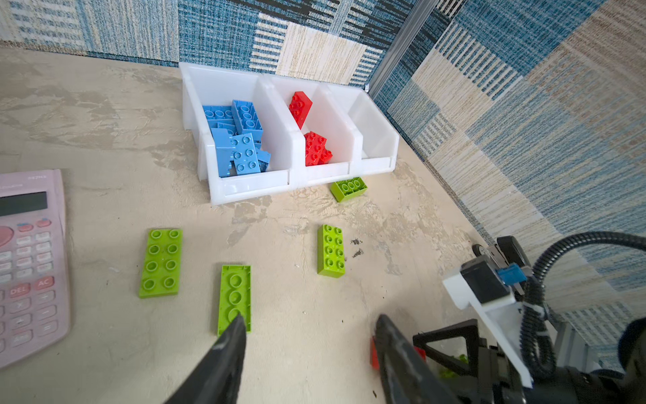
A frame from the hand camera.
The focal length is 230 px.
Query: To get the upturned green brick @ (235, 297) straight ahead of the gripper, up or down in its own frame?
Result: Down
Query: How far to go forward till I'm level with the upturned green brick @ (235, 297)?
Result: 10.8 cm
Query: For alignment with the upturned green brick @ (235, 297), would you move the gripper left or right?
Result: Left
